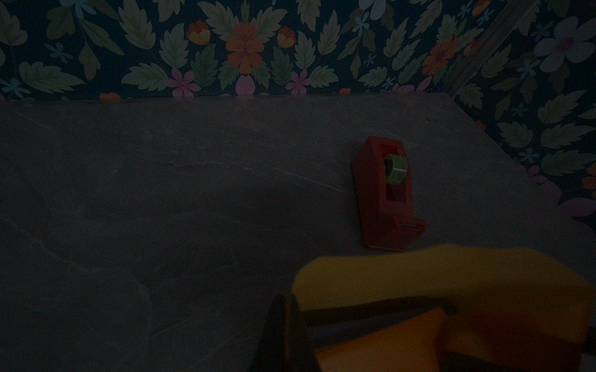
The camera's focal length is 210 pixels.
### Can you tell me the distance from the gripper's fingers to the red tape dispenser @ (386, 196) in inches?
approx. 9.4 inches

